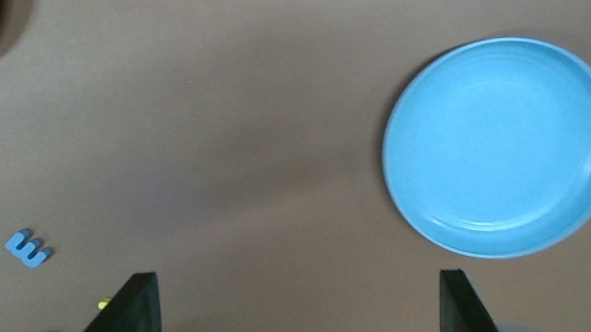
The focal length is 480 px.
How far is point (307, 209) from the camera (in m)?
0.444
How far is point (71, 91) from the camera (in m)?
0.425
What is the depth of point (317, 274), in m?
0.460
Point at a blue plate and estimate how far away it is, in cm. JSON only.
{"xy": [503, 138], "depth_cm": 41.6}
